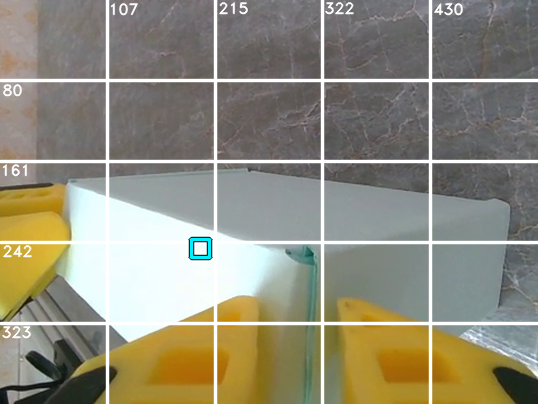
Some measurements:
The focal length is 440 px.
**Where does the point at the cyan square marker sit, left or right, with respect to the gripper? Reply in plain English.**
That's left.

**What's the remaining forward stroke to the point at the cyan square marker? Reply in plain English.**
2.1 centimeters along the approach axis.

